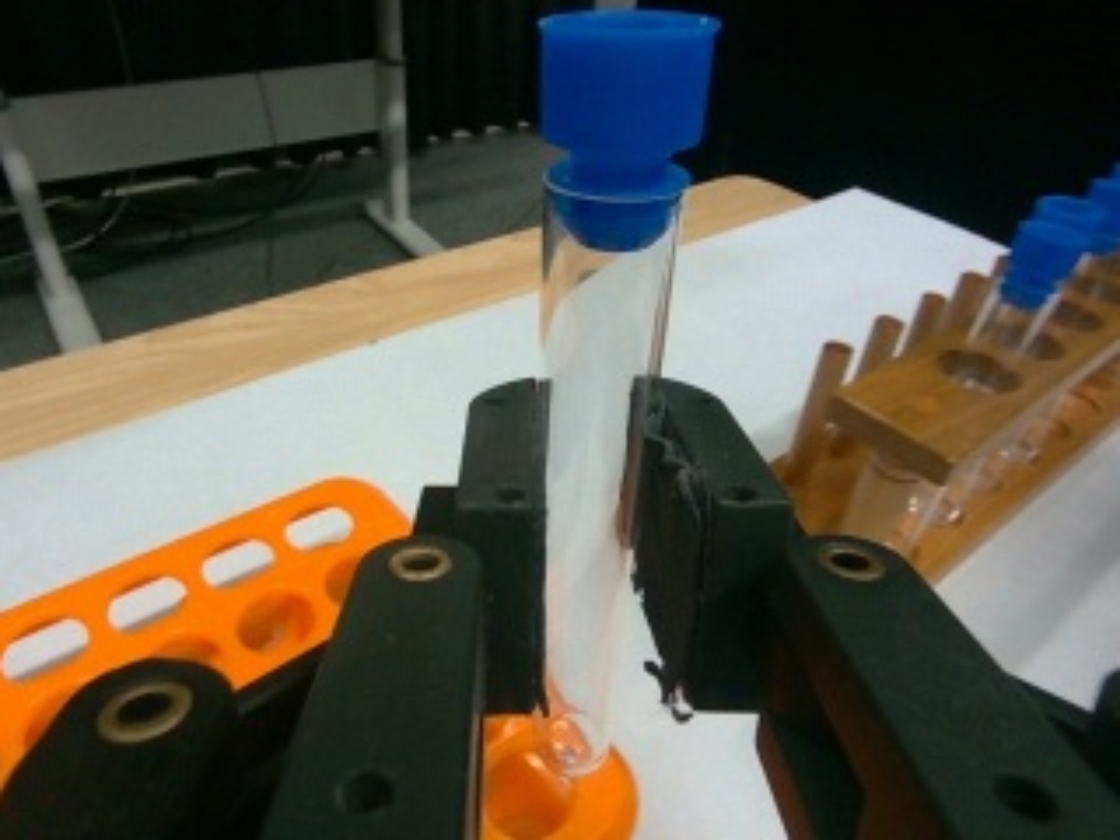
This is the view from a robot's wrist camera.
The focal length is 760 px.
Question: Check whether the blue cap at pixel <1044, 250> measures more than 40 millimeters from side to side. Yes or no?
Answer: no

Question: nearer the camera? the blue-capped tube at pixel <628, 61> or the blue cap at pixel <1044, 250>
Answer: the blue-capped tube

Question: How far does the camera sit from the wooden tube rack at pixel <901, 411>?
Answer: 196 millimeters

